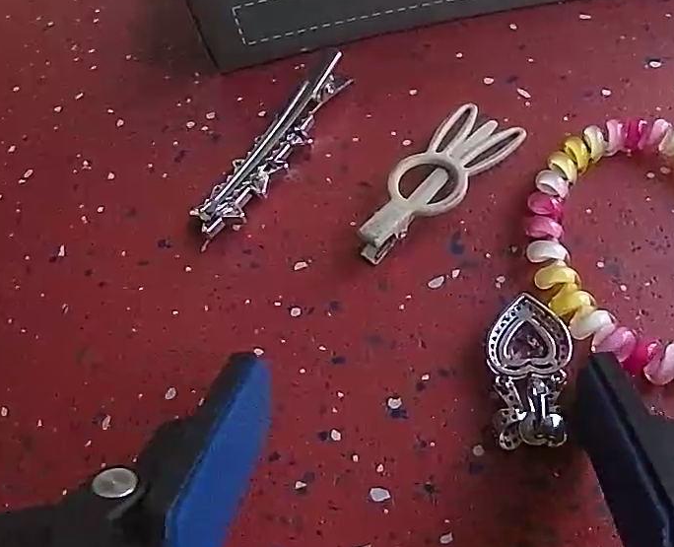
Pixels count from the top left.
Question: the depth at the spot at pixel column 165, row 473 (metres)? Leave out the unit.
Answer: 0.085

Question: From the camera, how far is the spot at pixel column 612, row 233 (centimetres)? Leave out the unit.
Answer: 13.6

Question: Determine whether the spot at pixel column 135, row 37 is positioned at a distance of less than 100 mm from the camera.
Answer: No

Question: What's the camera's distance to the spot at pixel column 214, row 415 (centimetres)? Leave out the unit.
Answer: 9.9

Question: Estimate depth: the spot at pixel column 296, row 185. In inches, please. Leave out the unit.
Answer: 6.3

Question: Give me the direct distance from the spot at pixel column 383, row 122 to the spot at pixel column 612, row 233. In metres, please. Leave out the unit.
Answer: 0.069

